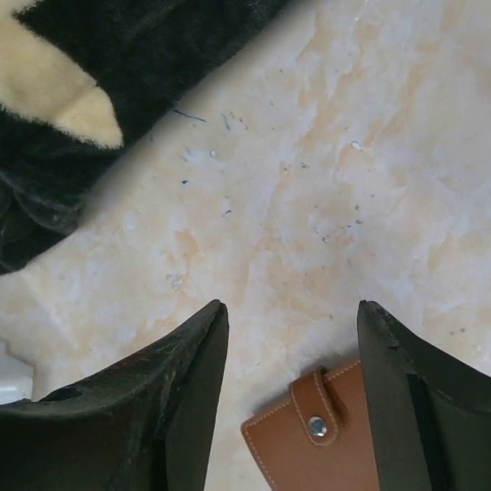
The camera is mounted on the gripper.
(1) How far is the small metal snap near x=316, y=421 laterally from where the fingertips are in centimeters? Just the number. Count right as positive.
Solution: 0.9
